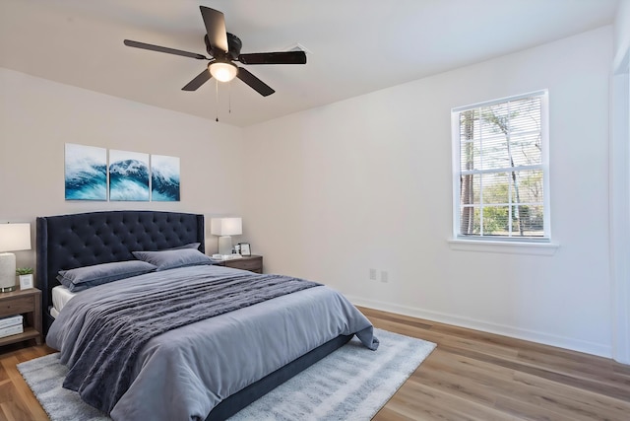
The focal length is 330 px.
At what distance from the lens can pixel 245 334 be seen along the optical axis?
80.2 inches

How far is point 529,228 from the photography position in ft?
10.1

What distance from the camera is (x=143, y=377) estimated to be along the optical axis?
65.2 inches

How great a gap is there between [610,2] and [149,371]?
12.5ft

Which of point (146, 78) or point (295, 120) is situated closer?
point (146, 78)

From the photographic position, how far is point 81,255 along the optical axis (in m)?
3.52

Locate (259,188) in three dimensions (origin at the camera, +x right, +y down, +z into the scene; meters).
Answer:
(-0.89, -0.35, 5.22)

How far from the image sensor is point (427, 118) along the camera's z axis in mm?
3582

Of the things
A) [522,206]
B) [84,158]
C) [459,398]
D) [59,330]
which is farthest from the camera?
[84,158]

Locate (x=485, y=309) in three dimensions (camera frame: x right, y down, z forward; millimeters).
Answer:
(1689, 974, 3229)

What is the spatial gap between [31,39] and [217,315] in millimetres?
2687

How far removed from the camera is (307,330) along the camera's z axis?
95.0 inches

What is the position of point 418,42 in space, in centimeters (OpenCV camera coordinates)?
(90, -145, 282)

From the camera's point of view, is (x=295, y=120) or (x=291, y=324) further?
(x=295, y=120)

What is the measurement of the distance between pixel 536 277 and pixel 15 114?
522 centimetres

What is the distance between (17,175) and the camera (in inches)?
128

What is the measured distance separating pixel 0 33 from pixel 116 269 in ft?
7.08

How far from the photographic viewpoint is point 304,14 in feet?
7.82

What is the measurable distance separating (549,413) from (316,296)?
164 cm

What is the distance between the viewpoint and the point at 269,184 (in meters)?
5.10

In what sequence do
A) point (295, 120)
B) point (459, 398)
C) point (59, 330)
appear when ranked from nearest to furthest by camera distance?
point (459, 398), point (59, 330), point (295, 120)

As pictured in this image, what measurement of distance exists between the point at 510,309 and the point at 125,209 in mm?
4395

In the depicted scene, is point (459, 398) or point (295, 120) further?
point (295, 120)
